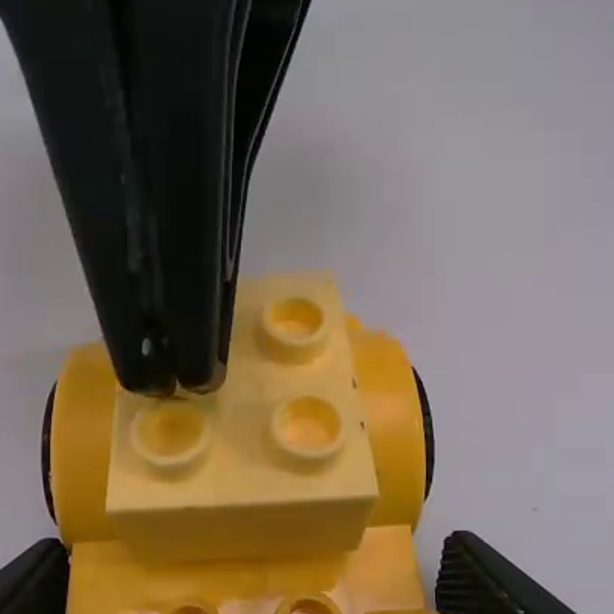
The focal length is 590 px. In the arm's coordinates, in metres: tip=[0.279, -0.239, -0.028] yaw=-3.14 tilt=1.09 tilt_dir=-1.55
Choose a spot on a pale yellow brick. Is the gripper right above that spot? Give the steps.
Pale yellow brick: pixel (241, 491)
Going straight down, the gripper lands at: (257, 569)
Gap right in the image ≈ 0.000 m
Gap up in the image ≈ -0.001 m
Image right, in the arm's axes = (cos(yaw), sin(yaw)) = (cos(-3.14), sin(-3.14)) = (-1.000, -0.002)
Image up, in the arm's axes = (-sin(yaw), cos(yaw)) = (0.002, -1.000)
Move = gap right × image right + gap up × image up = 0.000 × (-1.000, -0.002) + (-0.001) × (0.002, -1.000) = (0.000, 0.001) m
Target = tip + move = (0.279, -0.239) + (0.000, 0.001) = (0.279, -0.238) m
Length of the move = √(0.000² + 0.001²) = 0.001 m
Lined up (within 0.02 m)? 0.001 < 0.02, so yes
